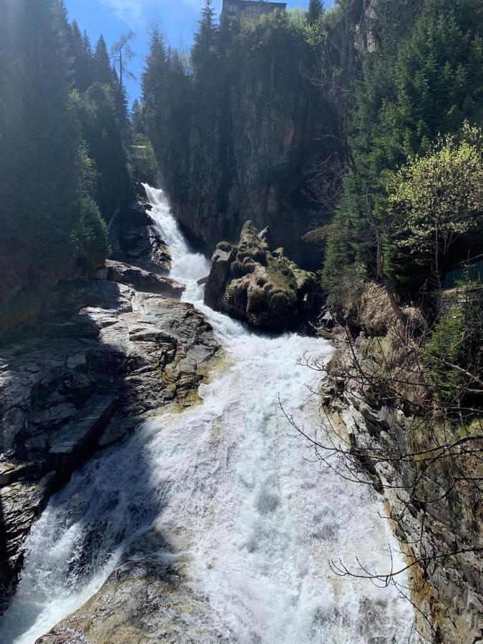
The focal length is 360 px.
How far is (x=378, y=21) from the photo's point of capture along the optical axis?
2678 cm

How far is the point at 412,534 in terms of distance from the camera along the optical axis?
9.05 m

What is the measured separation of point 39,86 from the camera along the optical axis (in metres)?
19.5

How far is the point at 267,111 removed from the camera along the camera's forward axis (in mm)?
33406

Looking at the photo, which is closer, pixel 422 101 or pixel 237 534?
pixel 237 534

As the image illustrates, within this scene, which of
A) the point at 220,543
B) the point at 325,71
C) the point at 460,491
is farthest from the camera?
the point at 325,71

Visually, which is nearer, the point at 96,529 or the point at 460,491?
the point at 460,491

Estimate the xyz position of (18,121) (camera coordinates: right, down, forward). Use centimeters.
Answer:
(-1127, -1017, 1830)

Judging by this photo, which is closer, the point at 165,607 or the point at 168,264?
the point at 165,607

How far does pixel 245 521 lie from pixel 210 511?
41.4 inches

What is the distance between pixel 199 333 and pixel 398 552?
43.1ft

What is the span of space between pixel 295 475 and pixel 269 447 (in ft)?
4.56

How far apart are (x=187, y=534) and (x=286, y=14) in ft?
135

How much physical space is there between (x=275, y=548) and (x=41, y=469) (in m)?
7.80

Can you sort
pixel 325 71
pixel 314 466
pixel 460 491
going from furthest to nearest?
pixel 325 71 → pixel 314 466 → pixel 460 491

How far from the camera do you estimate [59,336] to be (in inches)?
670

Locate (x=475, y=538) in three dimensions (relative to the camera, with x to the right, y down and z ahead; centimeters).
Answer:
(466, 431, 720)

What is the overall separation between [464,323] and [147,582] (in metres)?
9.55

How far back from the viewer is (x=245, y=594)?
8211 millimetres

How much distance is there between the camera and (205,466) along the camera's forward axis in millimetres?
11477

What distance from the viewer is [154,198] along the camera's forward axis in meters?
41.7

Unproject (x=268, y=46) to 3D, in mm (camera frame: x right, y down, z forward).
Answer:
(2491, -25269, 33094)

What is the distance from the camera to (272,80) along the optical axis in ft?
109
